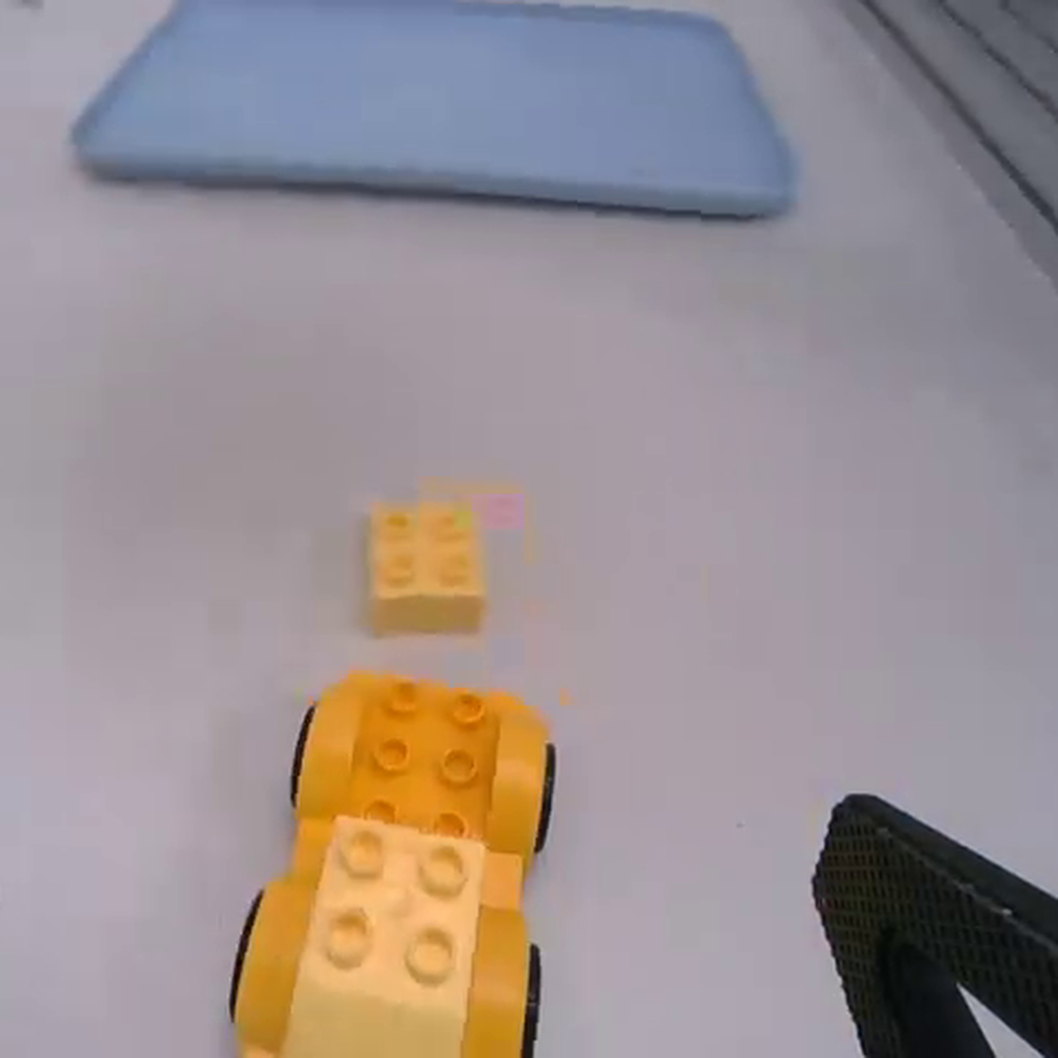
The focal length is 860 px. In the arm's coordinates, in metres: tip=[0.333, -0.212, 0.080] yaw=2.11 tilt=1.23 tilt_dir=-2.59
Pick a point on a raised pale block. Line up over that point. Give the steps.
Raised pale block: pixel (391, 937)
Going straight down, the gripper lands at: (421, 1045)
Error right in the image ≈ -0.006 m
Error up in the image ≈ 0.017 m
Image right, in the arm's axes = (cos(yaw), sin(yaw)) = (cos(2.11), sin(2.11)) = (-0.513, 0.858)
Image up, in the arm's axes = (-sin(yaw), cos(yaw)) = (-0.858, -0.513)
Move = error right × image right + error up × image up = -0.006 × (-0.513, 0.858) + 0.017 × (-0.858, -0.513) = (-0.012, -0.014) m
New position = tip + move = (0.333, -0.212) + (-0.012, -0.014) = (0.321, -0.226) m
Length of the move = √((-0.012)² + (-0.014)²) = 0.018 m
Lined up already (within 0.02 m)? 0.018 < 0.02, so yes
